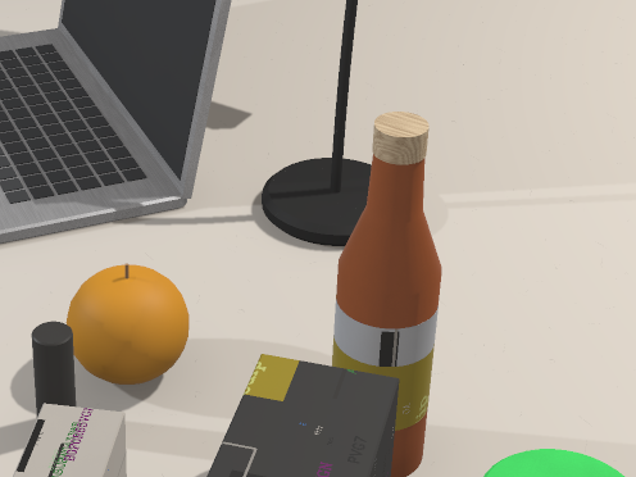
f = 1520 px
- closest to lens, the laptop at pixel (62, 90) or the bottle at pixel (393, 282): the bottle
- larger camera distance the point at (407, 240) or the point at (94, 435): the point at (407, 240)
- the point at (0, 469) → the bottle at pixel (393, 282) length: 27.1 cm
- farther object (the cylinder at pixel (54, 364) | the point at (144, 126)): the point at (144, 126)
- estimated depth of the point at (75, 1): 138.7 cm
